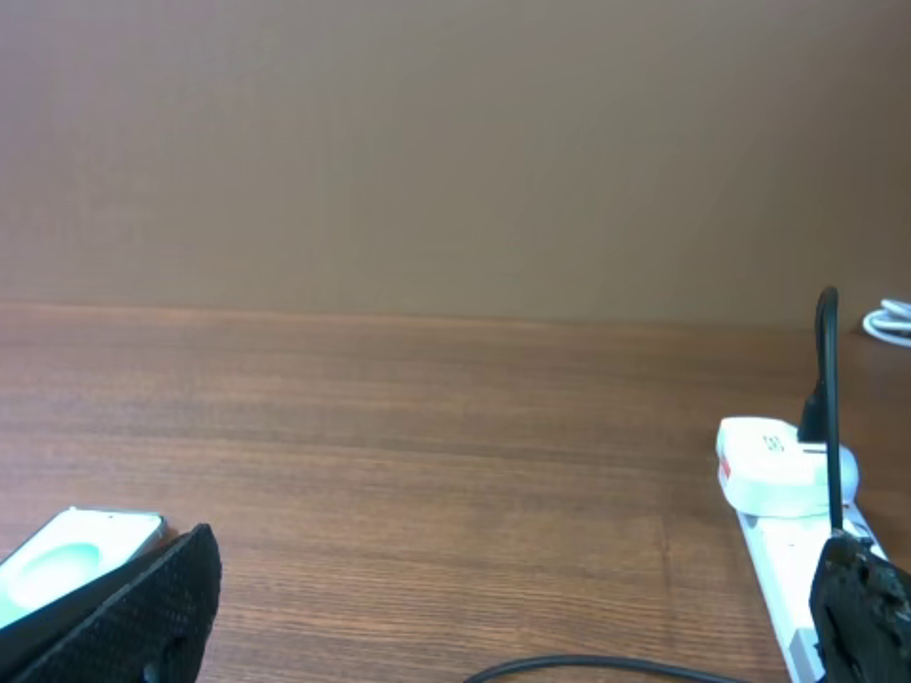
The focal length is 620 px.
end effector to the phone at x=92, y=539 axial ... 19.1 cm
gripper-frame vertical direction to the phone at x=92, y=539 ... down
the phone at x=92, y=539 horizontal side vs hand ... left
